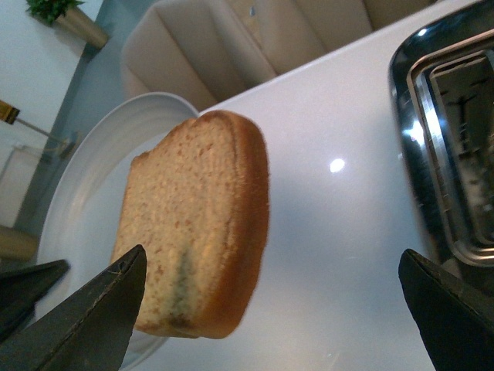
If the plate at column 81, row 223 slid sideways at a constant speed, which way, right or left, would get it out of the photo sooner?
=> left
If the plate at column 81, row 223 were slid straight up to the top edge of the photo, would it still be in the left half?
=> yes
